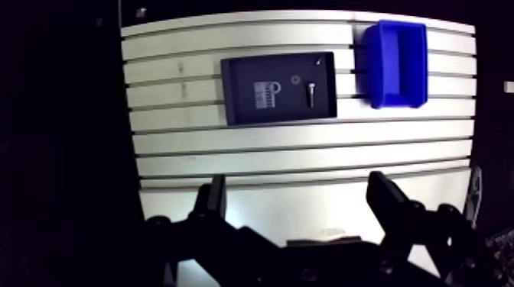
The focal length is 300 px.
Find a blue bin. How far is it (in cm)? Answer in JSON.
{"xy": [394, 60], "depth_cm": 52.9}
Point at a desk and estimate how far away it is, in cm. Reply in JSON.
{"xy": [305, 156], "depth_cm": 58.9}
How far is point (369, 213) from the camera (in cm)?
60.9
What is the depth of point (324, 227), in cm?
62.0
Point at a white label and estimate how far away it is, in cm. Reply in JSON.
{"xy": [265, 95], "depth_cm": 55.3}
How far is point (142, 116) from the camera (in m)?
0.576
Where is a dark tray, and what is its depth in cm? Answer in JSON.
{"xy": [245, 72], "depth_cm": 54.2}
